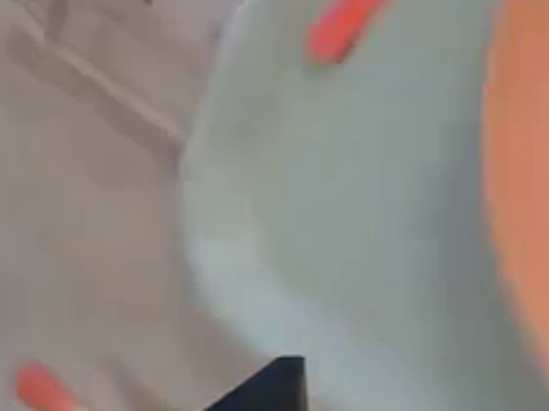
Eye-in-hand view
From where the picture was taken, the surface at (513, 108) is about 22.0 centimetres away.
The real-world distance between the surface at (136, 140) and the surface at (466, 160) is approximately 16.9 centimetres.
From the lens, the surface at (45, 189) is about 41.6 centimetres away.
